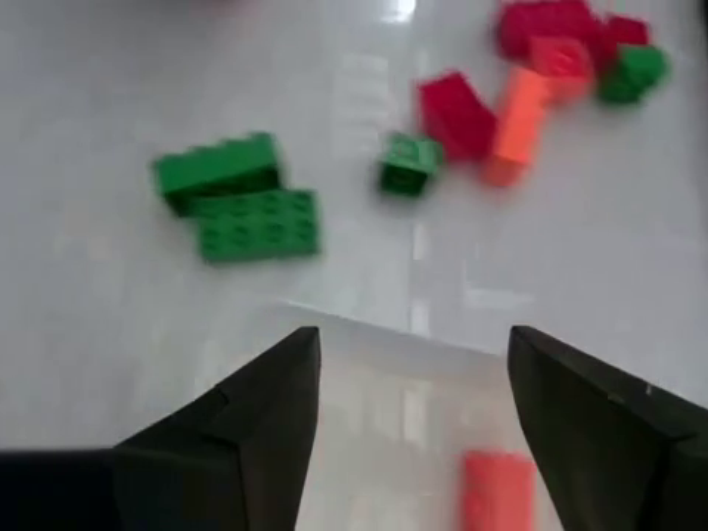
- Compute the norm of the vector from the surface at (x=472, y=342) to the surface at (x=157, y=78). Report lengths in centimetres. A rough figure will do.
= 25
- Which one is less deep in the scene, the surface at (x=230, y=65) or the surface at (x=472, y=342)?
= surface at (x=472, y=342)
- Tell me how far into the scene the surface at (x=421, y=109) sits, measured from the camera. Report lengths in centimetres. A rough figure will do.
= 30
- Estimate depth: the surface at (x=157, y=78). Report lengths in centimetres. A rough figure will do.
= 30
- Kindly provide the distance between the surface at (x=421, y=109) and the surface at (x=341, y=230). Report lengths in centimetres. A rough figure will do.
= 9
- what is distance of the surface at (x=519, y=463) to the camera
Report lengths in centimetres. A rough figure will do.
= 21
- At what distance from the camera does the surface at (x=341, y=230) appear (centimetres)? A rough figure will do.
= 28
